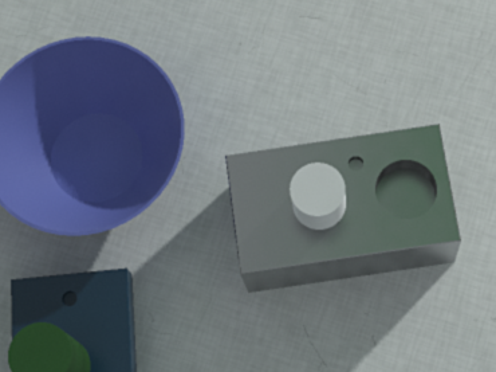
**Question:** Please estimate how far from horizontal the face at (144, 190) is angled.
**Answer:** approximately 54°

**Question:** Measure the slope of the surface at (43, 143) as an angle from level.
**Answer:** approximately 50°

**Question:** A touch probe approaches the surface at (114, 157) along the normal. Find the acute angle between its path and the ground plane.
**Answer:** approximately 90°

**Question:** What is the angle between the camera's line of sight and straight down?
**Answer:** approximately 17°

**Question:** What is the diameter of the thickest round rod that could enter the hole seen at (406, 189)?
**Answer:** approximately 3 cm

